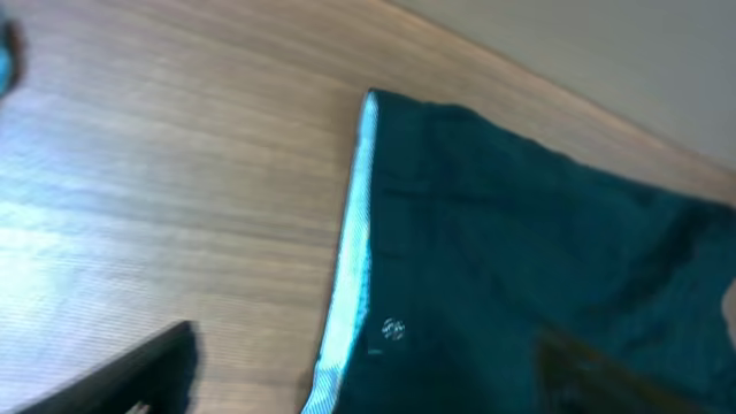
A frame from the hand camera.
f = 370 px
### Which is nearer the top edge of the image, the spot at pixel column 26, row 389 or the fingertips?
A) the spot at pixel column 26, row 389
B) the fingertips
B

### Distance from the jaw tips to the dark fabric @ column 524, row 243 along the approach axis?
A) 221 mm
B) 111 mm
A

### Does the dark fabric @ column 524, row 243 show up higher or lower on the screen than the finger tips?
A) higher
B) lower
A

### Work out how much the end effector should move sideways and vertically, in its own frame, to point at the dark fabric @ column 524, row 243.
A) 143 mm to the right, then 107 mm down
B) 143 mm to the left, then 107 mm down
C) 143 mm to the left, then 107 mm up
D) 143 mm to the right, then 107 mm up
A

